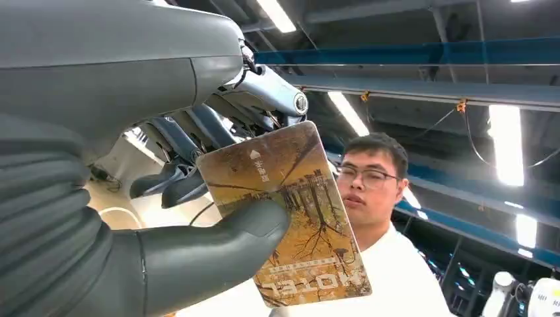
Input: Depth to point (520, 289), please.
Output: Depth: 1.46m.
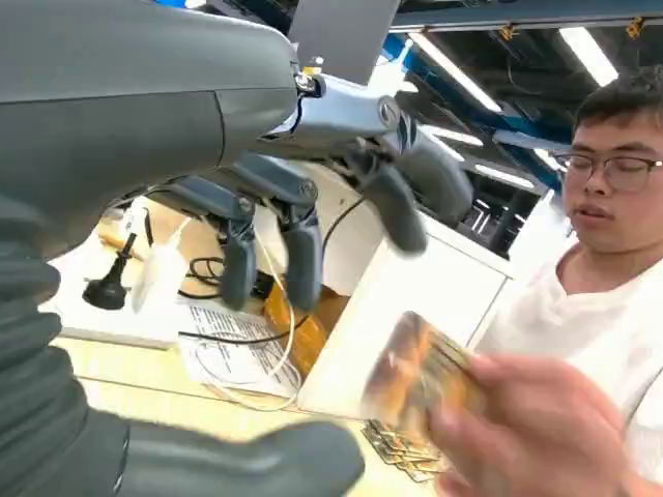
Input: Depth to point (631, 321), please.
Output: Depth: 0.53m.
